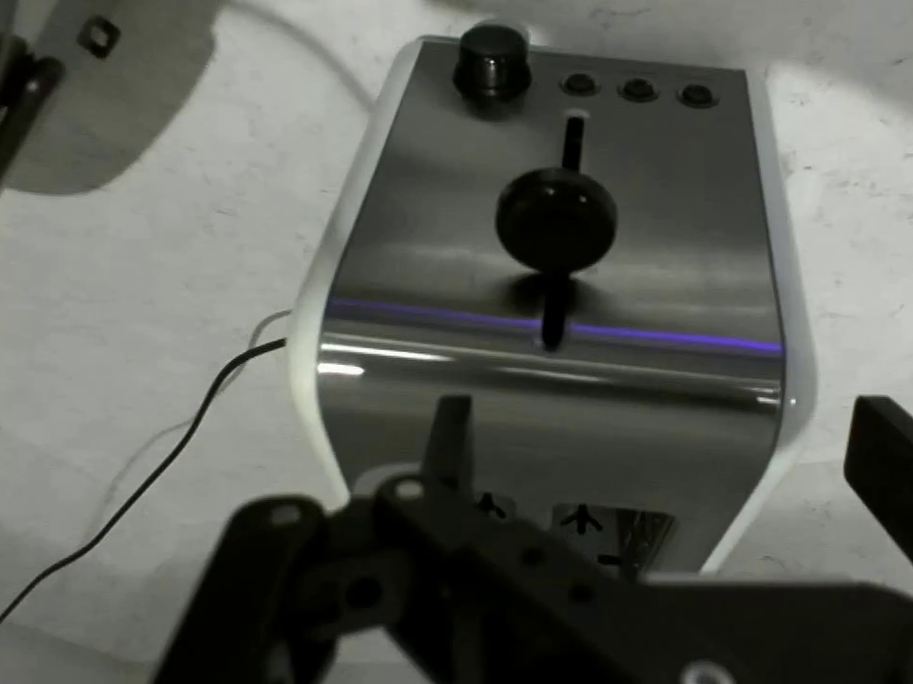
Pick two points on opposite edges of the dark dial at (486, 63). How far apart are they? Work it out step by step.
Physical size ≈ 2.6 cm
Edges: (456, 63), (529, 63)
Size in the image = 529 - 456 = 73 px
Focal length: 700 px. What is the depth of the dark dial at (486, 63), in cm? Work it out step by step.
Distance = focal length · physical size / size in the image = 700 · 2.6 / 73 = 24.9 cm
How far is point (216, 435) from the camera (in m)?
0.629
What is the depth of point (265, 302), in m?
0.469
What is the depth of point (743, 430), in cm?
19.4
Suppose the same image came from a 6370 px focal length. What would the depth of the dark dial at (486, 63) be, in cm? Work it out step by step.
Distance = focal length · physical size / size in the image = 6370 · 2.6 / 73 = 226.9 cm
